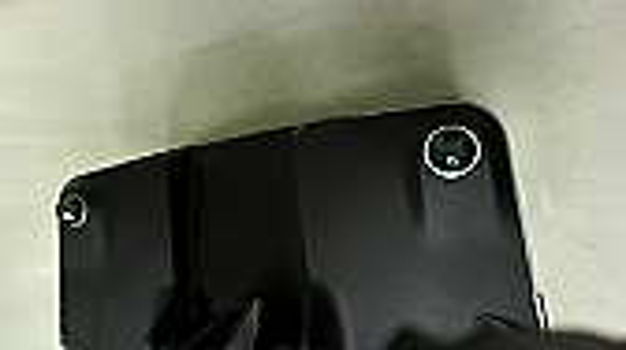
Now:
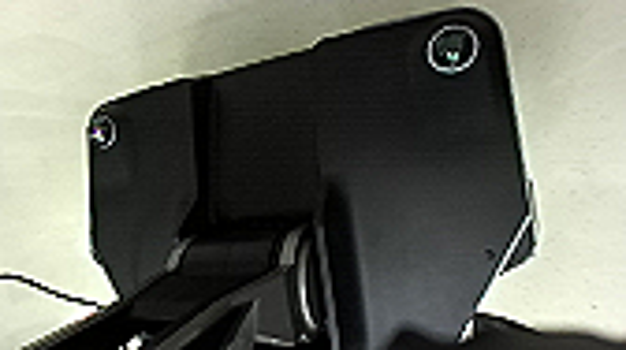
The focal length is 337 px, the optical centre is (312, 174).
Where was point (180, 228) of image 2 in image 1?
[155, 326]
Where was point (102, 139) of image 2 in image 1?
[72, 218]
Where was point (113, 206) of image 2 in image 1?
[84, 291]
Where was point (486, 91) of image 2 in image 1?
[489, 198]
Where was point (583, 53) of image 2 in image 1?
[588, 121]
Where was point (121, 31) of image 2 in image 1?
[104, 78]
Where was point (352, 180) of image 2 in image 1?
[341, 289]
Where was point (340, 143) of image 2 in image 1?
[329, 246]
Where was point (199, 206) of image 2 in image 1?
[175, 301]
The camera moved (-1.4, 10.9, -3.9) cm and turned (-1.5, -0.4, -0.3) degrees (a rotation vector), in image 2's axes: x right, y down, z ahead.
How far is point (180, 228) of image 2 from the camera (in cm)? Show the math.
Same point in image 1: (155, 326)
Lens distortion: small
Without the rotation = (155, 326) rotated by (1.5, 0.4, 0.3) degrees = (159, 314)
Parallax in y = 314 - 228 = 86 px
Pixels from centre = 314 - 174 = 140 px
Depth = (focal length * move down - pixels from centre * move ahead) / parallax = (337 * 10.9 - 140 * (-3.9)) / 86 = (3673.3 - (-546)) / 86 = 4219.3 / 86 = 49.1 cm
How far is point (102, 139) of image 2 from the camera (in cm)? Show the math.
Same point in image 1: (72, 218)
Lens distortion: small
Without the rotation = (72, 218) rotated by (1.5, 0.4, 0.3) degrees = (76, 208)
Parallax in y = 208 - 139 = 69 px
Pixels from centre = 208 - 174 = 34 px
Depth = (focal length * move down - pixels from centre * move ahead) / parallax = (337 * 10.9 - 34 * (-3.9)) / 69 = (3673.3 - (-132.6)) / 69 = 3805.9 / 69 = 55.2 cm
